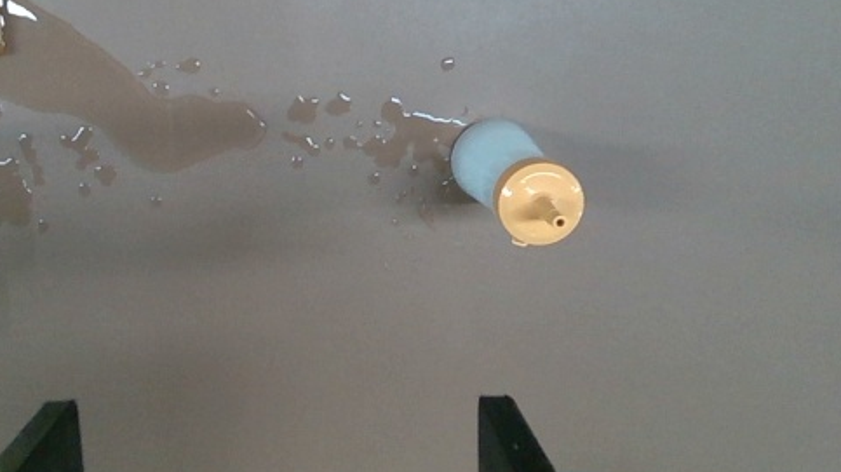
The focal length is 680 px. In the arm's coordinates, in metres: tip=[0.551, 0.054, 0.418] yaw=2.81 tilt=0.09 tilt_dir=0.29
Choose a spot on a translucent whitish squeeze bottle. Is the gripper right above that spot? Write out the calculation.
Translucent whitish squeeze bottle: pixel (502, 168)
Spot straight below the gripper: (345, 147)
Error right in the picture ≈ 0.111 m
Error up in the picture ≈ 0.003 m
Picture right, in the arm's axes = (cos(yaw), sin(yaw)) = (cos(2.81), sin(2.81)) = (-0.946, 0.326)
Picture up, in the arm's axes = (-sin(yaw), cos(yaw)) = (-0.326, -0.946)
Move = error right × picture right + error up × picture up = 0.111 × (-0.946, 0.326) + 0.003 × (-0.326, -0.946) = (-0.106, 0.033) m
Target = tip + move = (0.551, 0.054) + (-0.106, 0.033) = (0.445, 0.087) m
Distance to move = √((-0.106)² + 0.033²) = 0.111 m
Lined up (within 0.02 m)? 0.111 ≥ 0.02, so no
